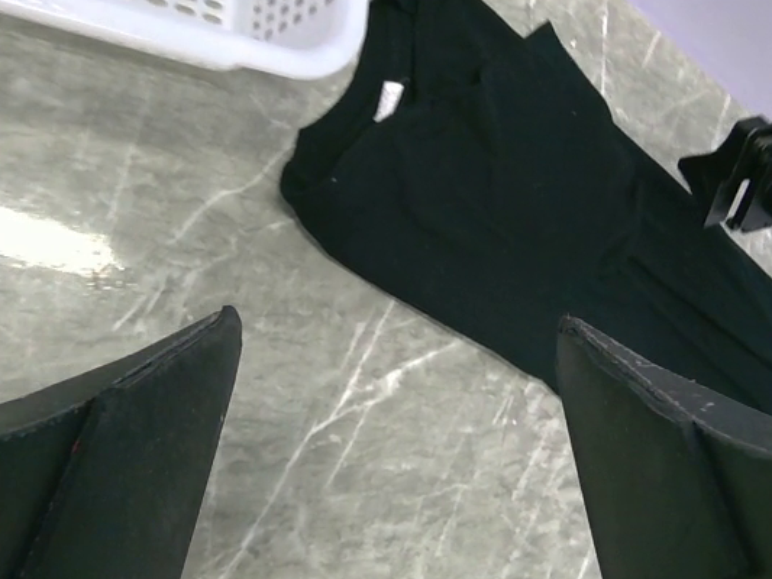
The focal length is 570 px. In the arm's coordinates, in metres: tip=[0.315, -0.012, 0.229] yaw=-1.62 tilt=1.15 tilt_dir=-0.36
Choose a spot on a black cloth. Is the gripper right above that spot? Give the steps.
Black cloth: at (497, 204)
Where the gripper would land: (196, 339)
Gap right in the picture ≈ 0.218 m
Gap up in the picture ≈ 0.112 m
Picture right, in the arm's axes = (cos(yaw), sin(yaw)) = (cos(-1.62), sin(-1.62)) = (-0.049, -0.999)
Picture up, in the arm's axes = (-sin(yaw), cos(yaw)) = (0.999, -0.049)
Move = gap right × picture right + gap up × picture up = 0.218 × (-0.049, -0.999) + 0.112 × (0.999, -0.049) = (0.101, -0.223) m
New position = tip + move = (0.315, -0.012) + (0.101, -0.223) = (0.416, -0.235) m
Distance to move = √(0.101² + (-0.223)²) = 0.245 m
Lined up (within 0.02 m)? 0.245 ≥ 0.02, so no
